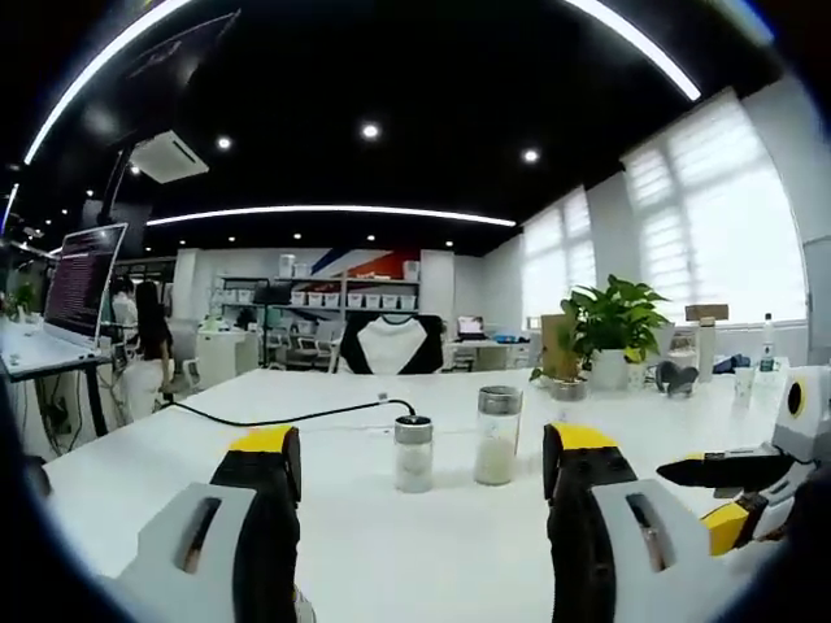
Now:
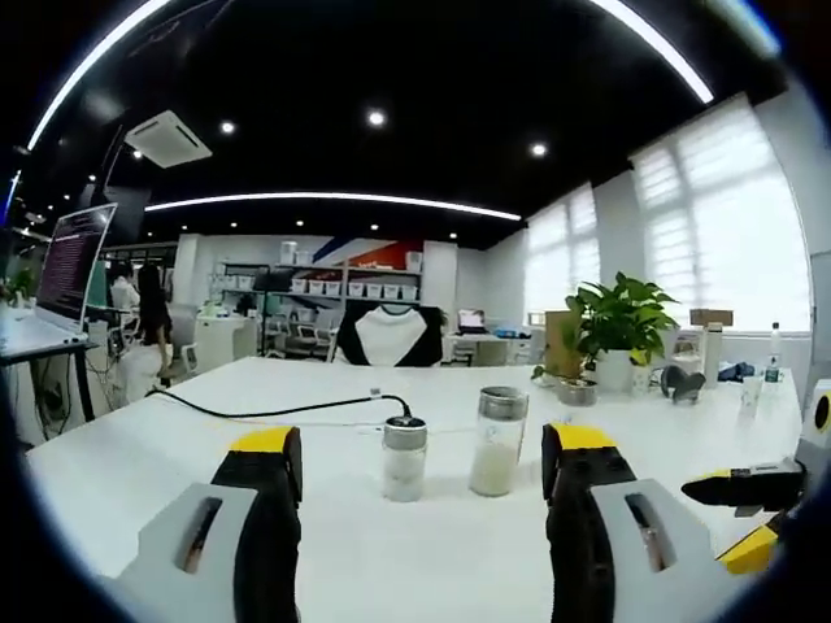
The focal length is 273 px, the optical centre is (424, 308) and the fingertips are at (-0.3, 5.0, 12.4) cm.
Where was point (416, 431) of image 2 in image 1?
[423, 428]
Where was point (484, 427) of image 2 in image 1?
[485, 424]
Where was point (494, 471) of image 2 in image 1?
[495, 463]
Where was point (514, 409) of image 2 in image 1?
[510, 404]
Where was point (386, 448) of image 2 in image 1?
[397, 443]
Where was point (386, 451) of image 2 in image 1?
[397, 446]
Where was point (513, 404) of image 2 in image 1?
[508, 399]
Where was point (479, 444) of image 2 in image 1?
[481, 441]
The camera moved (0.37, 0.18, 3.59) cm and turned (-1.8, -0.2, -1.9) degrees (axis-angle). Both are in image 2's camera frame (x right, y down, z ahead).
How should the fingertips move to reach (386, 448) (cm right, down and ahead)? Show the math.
In image 1: (397, 443)
Lens distortion: small
Without the rotation = (397, 443) rotated by (1.8, 0.2, 1.9) degrees = (394, 432)
Disparity in y = 432 − 448 = -16 px
Pixels from centre = 432 − 308 = 124 px
Depth = (focal length × move down − pixels from centre × move ahead) ÷ disparity = (273 × 0.18 − 124 × 3.59) ÷ (-16) = (49.14 − 445.16) ÷ (-16) = -396.02 ÷ (-16) = 24.8 cm
Right of the camera ≈ -3.8 cm
Down from the camera ≈ 14.1 cm
Offset = (right, down, depth) − fingertips = (-3.8, 14.1, 24.8) − (-0.3, 5.0, 12.4) = (-3.5, 9.1, 12.4) cm
Would closing now pinch that exact spot? no
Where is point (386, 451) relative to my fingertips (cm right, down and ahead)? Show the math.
In image 1: (397, 446)
Lens distortion: small
Without the rotation = (397, 446) rotated by (1.8, 0.2, 1.9) degrees = (394, 434)
Disparity in y = 434 − 451 = -17 px
Pixels from centre = 434 − 308 = 126 px
Depth = (focal length × move down − pixels from centre × move ahead) ÷ disparity = (273 × 0.18 − 126 × 3.59) ÷ (-17) = (49.14 − 452.34) ÷ (-17) = -403.2 ÷ (-17) = 23.7 cm
Right of the camera ≈ -3.7 cm
Down from the camera ≈ 13.8 cm
Offset = (right, down, depth) − fingertips = (-3.7, 13.8, 23.7) − (-0.3, 5.0, 12.4) = (-3.4, 8.8, 11.3) cm
Would closing now pinch that exact spot? no
